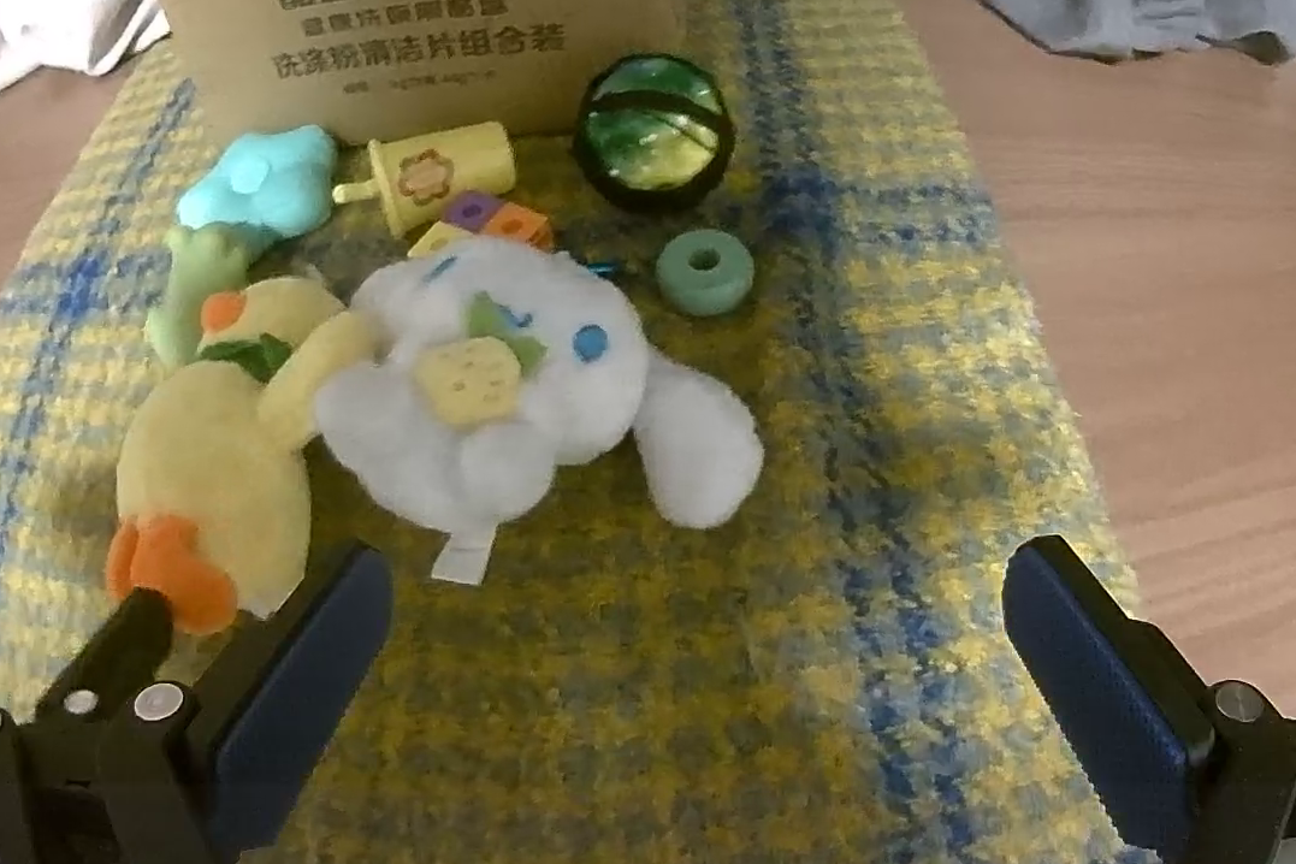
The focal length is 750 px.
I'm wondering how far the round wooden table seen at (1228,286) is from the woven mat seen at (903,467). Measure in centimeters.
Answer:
The Euclidean distance from the woven mat seen at (903,467) to the round wooden table seen at (1228,286) measures 19.7 centimeters.
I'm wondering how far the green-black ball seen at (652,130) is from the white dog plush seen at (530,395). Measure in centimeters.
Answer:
The Euclidean distance from the white dog plush seen at (530,395) to the green-black ball seen at (652,130) measures 11.4 centimeters.
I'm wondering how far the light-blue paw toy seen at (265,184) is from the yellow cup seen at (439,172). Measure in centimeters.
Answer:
The Euclidean distance from the yellow cup seen at (439,172) to the light-blue paw toy seen at (265,184) measures 8.6 centimeters.
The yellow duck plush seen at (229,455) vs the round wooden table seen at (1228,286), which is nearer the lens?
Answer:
Between the round wooden table seen at (1228,286) and the yellow duck plush seen at (229,455), the nearer to the camera turns out to be the yellow duck plush.
